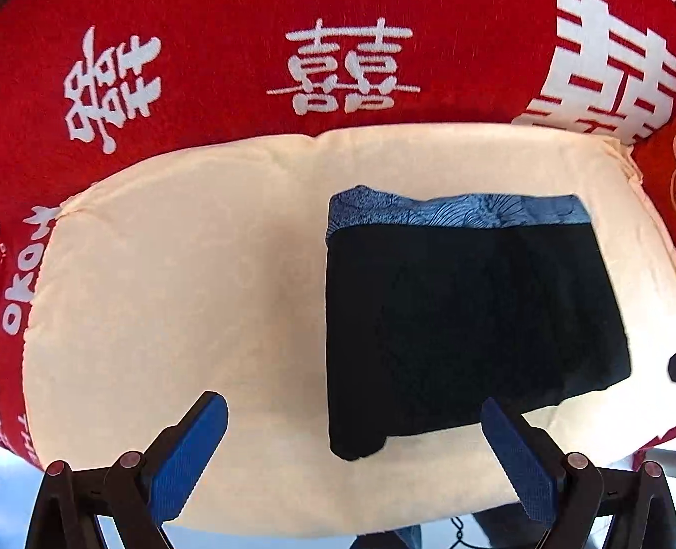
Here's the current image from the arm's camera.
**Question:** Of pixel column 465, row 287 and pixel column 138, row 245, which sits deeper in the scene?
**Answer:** Pixel column 138, row 245

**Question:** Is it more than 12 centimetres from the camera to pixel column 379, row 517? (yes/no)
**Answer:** Yes

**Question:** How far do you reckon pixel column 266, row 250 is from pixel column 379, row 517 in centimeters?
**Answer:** 32.0 centimetres

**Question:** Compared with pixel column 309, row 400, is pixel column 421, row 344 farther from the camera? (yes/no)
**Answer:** No

